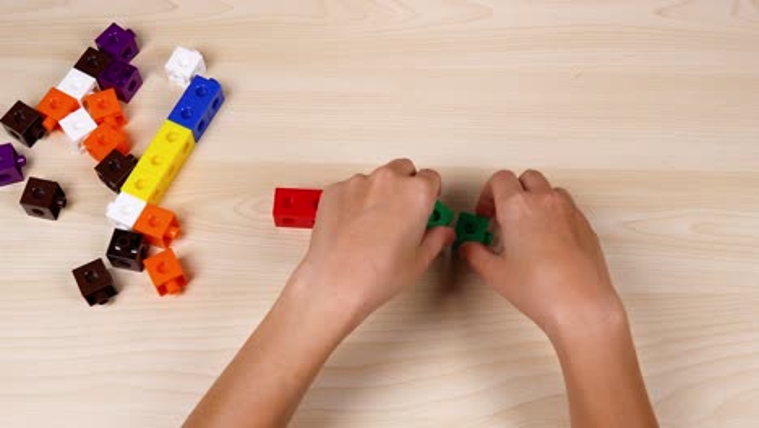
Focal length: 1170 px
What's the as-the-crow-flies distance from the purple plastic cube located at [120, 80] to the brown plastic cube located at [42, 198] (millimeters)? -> 101
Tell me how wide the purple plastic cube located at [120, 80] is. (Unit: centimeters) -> 2.3
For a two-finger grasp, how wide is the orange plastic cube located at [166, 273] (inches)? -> 0.8
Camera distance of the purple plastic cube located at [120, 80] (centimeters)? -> 79.9
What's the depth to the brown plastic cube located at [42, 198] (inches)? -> 29.8
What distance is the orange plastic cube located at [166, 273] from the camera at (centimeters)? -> 73.9
